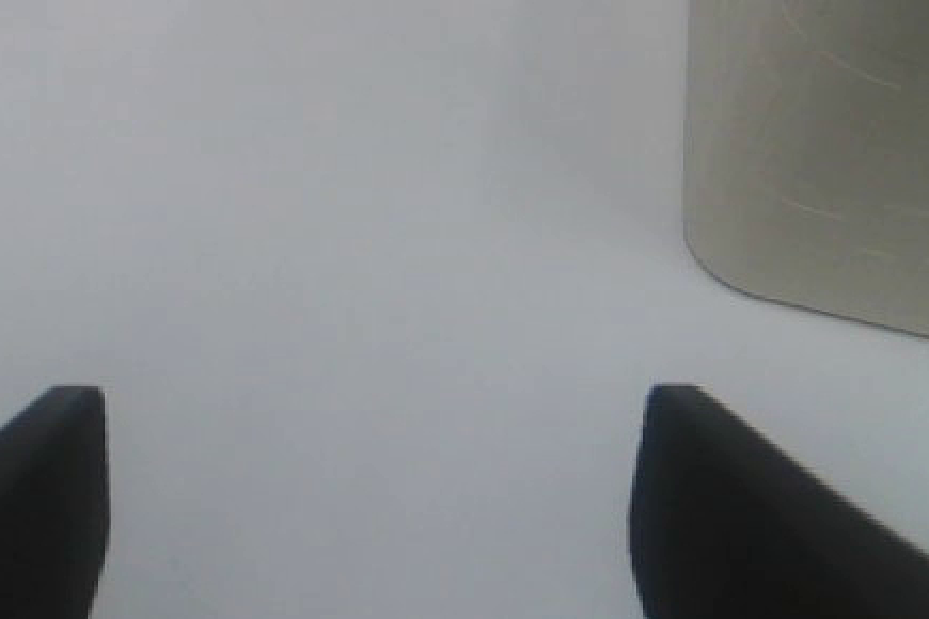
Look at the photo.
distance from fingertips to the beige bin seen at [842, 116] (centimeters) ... 28.1
